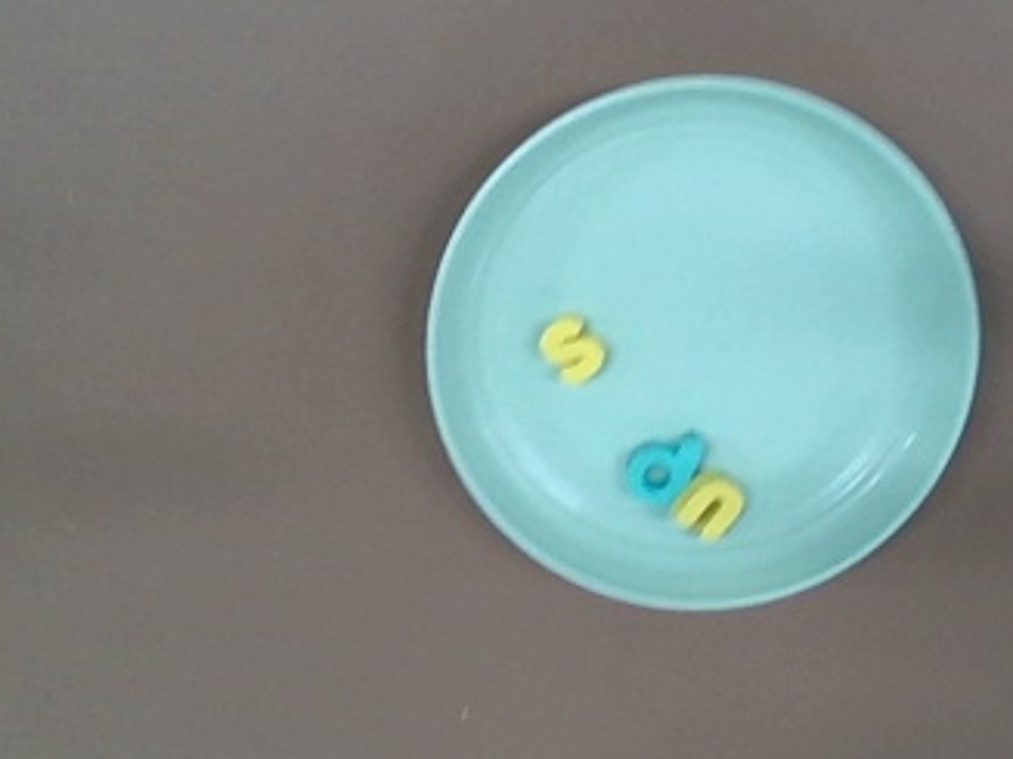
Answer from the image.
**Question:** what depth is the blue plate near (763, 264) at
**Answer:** about 44.3 cm

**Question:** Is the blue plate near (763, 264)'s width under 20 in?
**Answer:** yep

